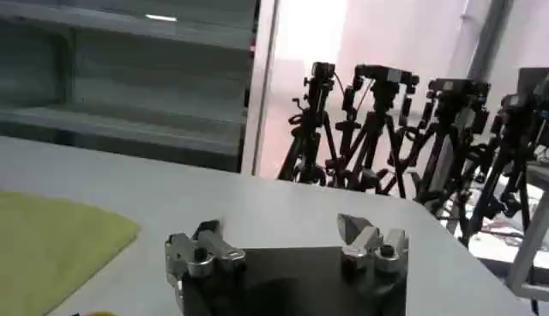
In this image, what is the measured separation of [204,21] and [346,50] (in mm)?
705

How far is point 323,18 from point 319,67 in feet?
1.875

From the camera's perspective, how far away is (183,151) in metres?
1.354

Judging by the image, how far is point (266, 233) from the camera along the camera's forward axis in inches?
14.80

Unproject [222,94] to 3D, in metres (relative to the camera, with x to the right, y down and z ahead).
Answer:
(-0.258, -0.319, 1.323)

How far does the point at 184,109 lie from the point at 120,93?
316 millimetres

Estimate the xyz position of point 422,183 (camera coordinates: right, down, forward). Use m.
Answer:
(0.599, 0.082, 1.173)

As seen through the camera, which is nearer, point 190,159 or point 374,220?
point 374,220

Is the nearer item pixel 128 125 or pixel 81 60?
pixel 128 125

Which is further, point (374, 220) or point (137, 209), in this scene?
point (374, 220)

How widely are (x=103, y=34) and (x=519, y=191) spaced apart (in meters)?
1.856

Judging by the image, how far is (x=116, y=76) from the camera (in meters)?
1.323

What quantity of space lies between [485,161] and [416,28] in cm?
73.2

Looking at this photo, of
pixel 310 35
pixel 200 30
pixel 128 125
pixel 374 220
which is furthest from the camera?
pixel 310 35

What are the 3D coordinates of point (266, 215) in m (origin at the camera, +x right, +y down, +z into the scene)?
(-0.017, 0.077, 0.427)

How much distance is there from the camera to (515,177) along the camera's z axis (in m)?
1.047

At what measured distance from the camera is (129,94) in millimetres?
1341

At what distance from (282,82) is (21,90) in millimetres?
1073

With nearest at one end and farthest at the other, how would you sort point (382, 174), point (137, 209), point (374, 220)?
point (137, 209) → point (374, 220) → point (382, 174)

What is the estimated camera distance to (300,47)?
1416 millimetres

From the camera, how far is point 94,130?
3.377 ft

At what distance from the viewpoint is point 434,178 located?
3.852 ft

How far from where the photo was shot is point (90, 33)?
127.9cm
